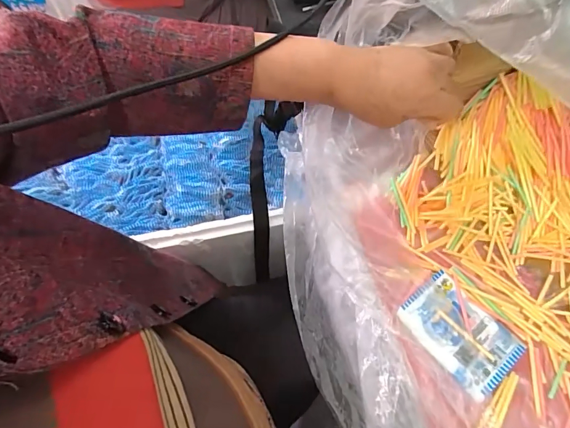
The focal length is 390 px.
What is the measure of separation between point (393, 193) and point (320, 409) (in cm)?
69.7

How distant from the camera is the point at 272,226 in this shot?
602 millimetres

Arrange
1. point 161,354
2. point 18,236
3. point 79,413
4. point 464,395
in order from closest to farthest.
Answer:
point 79,413 < point 18,236 < point 161,354 < point 464,395

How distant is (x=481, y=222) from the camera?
0.43 meters

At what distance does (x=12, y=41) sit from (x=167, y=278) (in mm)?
268

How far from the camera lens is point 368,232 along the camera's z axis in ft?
1.37

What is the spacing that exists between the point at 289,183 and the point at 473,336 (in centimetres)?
24.0

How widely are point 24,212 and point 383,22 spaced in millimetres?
322

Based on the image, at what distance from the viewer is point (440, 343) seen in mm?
368

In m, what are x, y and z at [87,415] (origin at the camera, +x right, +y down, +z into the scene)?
(-0.114, 0.117, 0.225)

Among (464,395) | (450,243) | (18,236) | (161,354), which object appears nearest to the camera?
(18,236)

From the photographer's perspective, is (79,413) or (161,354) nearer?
(79,413)

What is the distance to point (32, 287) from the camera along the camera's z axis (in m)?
0.23

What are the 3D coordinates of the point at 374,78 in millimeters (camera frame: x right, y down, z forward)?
(76, -114, 327)

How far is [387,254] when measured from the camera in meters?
0.41

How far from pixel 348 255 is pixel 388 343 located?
92mm

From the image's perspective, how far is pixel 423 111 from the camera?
34.3 cm

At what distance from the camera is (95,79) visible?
27.7 cm

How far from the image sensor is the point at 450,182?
426mm

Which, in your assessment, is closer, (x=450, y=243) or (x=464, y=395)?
(x=464, y=395)

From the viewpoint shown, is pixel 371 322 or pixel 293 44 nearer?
pixel 293 44

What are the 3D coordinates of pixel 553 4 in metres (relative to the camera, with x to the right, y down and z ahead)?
(0.128, -0.100, 0.185)

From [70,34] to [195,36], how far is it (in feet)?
0.28
